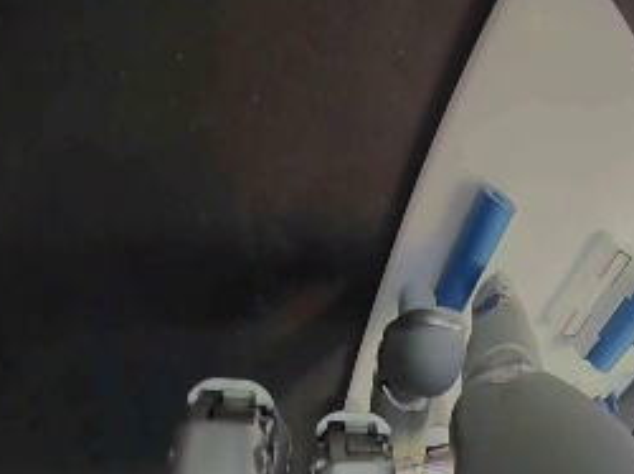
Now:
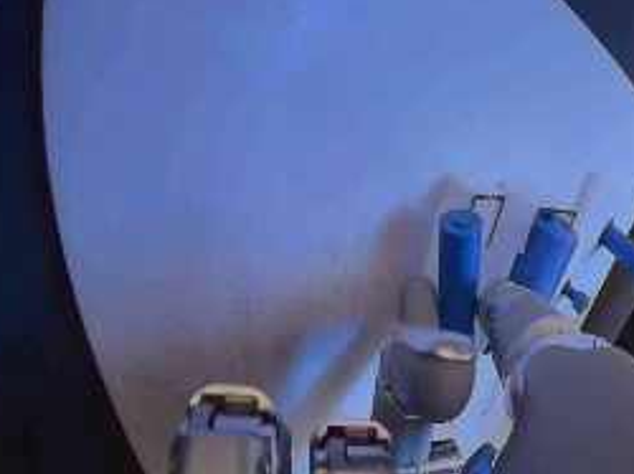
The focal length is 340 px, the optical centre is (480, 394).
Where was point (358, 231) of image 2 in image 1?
[554, 241]
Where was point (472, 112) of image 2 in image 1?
[628, 198]
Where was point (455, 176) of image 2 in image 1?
[607, 232]
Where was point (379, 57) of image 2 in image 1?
[601, 149]
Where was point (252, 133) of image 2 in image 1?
[539, 158]
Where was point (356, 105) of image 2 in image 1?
[583, 170]
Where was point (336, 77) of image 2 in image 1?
[581, 151]
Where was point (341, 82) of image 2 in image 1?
[582, 154]
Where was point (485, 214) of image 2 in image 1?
[618, 263]
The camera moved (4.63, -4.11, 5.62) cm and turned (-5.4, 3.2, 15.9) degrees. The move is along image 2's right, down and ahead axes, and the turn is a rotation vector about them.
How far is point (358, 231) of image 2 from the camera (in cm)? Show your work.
Same point in image 1: (554, 241)
Lens distortion: too large to triangulate
Estimated depth ~ 9.8 cm
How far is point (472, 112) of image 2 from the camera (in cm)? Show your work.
Same point in image 1: (628, 198)
Lens distortion: too large to triangulate
Estimated depth ~ 10.2 cm
